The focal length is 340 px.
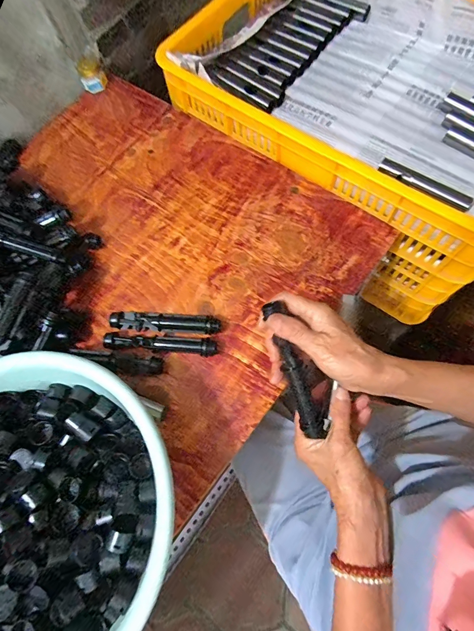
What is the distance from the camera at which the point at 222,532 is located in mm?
1009

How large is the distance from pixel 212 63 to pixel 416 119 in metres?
0.36

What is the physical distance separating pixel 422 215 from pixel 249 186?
0.24 m

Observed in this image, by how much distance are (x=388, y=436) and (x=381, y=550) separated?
190 mm

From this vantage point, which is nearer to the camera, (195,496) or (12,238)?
(195,496)

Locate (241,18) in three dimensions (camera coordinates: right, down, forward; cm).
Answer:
(0.8, -56.2, 65.0)

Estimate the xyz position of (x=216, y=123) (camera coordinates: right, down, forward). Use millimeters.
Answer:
(-35, -327, 584)

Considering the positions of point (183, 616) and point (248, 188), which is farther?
point (183, 616)

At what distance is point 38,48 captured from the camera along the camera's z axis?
0.56 m

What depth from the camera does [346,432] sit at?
1.078ft

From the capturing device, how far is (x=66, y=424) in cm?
37.9

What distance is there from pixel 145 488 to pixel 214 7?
0.81m

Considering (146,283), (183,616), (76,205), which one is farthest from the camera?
(183,616)

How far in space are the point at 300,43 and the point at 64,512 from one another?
2.666ft

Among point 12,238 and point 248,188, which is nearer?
point 12,238

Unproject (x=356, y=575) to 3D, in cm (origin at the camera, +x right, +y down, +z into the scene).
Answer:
(10.1, 22.0, 29.0)

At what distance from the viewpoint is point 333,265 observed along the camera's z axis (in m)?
0.47

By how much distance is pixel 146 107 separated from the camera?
613mm

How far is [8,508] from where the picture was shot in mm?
324

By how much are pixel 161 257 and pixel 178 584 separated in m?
0.94

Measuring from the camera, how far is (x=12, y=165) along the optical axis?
53.2cm

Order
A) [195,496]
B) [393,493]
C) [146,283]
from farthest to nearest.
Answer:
[146,283], [195,496], [393,493]

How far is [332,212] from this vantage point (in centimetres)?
50.1
